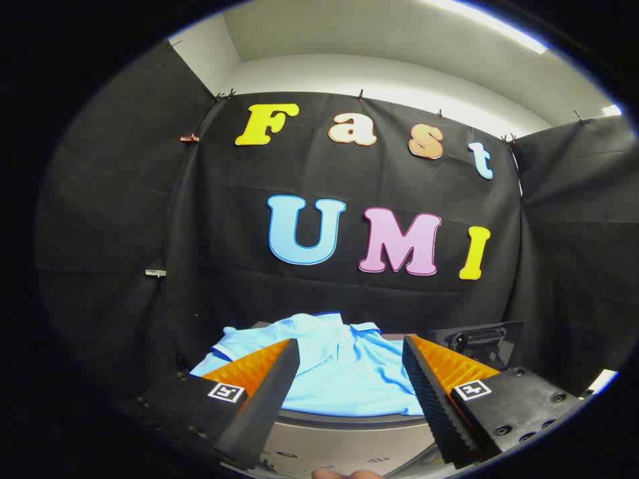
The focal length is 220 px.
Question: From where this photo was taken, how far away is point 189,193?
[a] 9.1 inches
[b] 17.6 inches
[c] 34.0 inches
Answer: [c]

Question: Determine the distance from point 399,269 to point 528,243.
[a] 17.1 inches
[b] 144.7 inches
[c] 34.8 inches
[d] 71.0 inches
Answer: [c]

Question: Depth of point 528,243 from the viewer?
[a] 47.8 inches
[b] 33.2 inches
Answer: [b]

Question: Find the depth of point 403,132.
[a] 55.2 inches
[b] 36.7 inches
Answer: [b]

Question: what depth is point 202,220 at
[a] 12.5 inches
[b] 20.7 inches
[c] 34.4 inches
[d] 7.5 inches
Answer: [c]

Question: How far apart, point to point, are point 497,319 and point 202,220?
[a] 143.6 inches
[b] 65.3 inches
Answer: [b]

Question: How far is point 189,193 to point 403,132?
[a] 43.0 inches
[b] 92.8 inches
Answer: [a]

